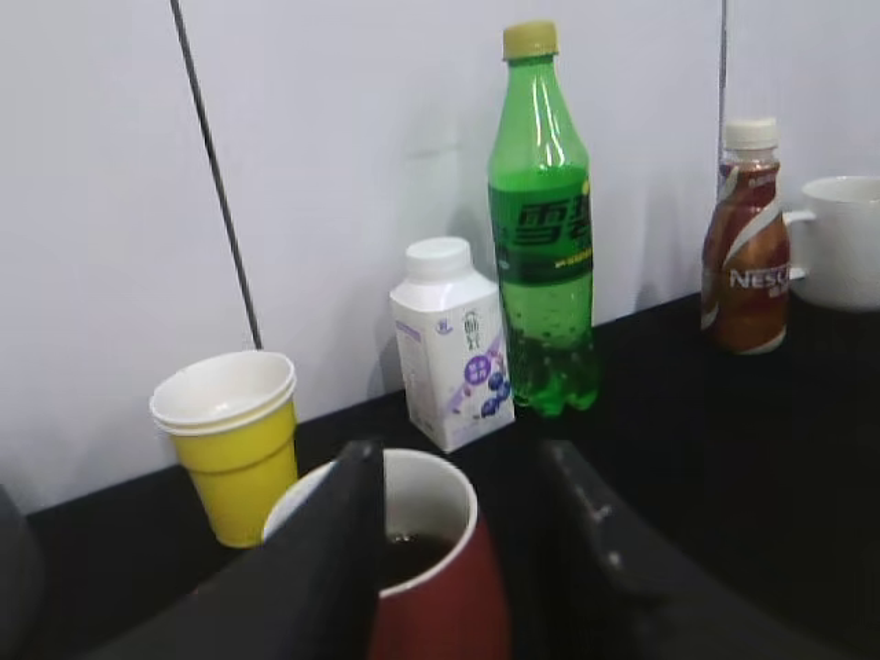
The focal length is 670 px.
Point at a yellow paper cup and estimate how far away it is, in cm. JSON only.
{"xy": [231, 443], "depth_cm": 32.2}
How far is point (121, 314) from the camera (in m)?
0.39
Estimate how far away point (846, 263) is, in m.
0.51
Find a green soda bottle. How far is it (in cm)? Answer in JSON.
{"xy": [543, 234], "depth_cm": 38.5}
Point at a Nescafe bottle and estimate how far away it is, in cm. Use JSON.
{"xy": [743, 241], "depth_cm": 45.2}
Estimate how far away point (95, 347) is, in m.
0.39
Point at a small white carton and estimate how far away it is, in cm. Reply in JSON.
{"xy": [454, 345], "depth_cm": 39.0}
